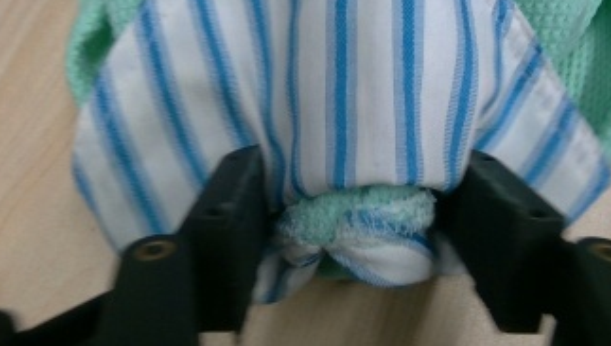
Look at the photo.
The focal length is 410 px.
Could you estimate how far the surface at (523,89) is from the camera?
82 millimetres.

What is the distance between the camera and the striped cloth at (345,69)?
75 millimetres.

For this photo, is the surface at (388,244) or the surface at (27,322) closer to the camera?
The surface at (388,244).

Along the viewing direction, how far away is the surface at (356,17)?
74 millimetres.

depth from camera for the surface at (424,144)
76 millimetres.

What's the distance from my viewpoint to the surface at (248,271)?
73 millimetres.

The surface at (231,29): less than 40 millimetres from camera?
Nope.

